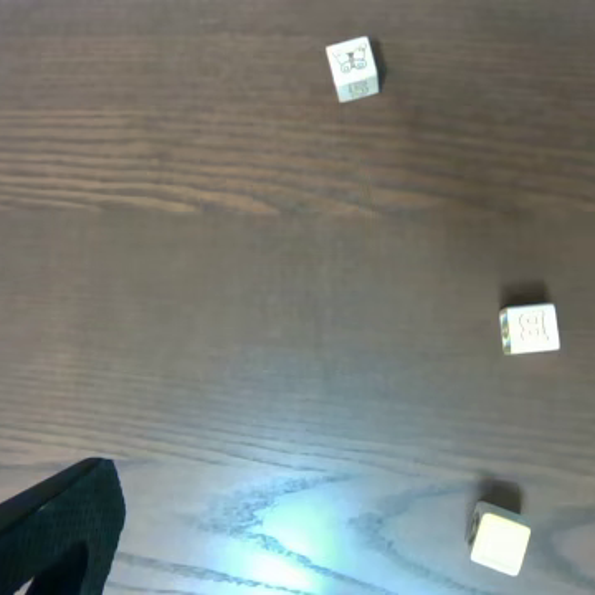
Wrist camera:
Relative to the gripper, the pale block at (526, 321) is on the right.
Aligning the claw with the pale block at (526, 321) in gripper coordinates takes 0.104 m to the right and 0.091 m down.
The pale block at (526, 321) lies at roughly 0.340 m from the camera.
